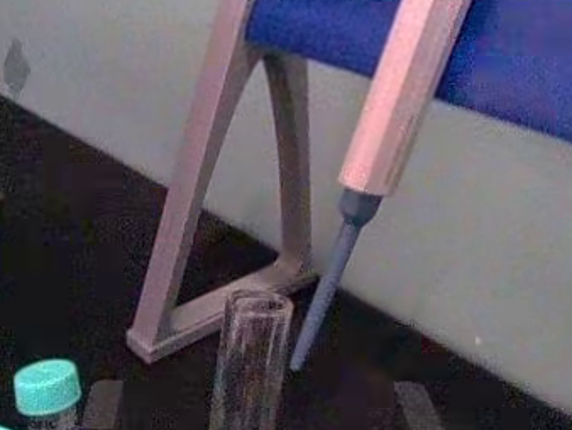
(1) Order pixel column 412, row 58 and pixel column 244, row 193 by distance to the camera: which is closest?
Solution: Pixel column 412, row 58.
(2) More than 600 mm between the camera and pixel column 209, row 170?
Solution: Nope.
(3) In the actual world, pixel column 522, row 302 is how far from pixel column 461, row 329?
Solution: 52 mm.
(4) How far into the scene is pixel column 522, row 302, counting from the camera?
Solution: 444 mm.
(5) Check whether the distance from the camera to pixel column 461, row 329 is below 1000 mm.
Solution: Yep.
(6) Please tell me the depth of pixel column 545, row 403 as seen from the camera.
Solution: 449 mm.
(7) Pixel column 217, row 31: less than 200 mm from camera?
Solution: Nope.
